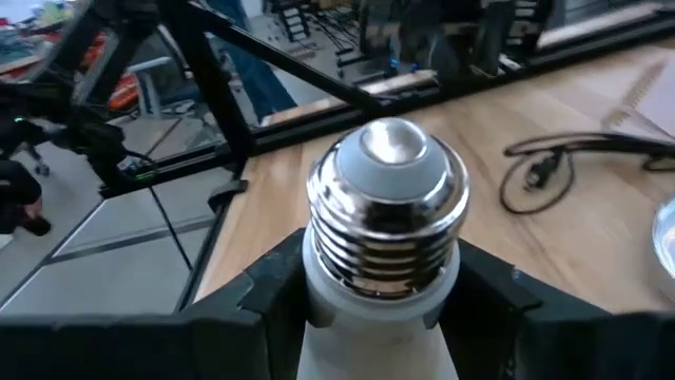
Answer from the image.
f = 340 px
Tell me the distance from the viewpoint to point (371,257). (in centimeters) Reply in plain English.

Point (371,257) appears at a camera distance of 6.6 centimeters.

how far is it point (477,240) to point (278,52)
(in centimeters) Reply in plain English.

From point (477,240) to point (278,52) it is 32.6 centimeters.

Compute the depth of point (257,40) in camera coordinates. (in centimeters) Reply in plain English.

Point (257,40) sits 42.6 centimeters from the camera.

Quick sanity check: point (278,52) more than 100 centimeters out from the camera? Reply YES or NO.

NO

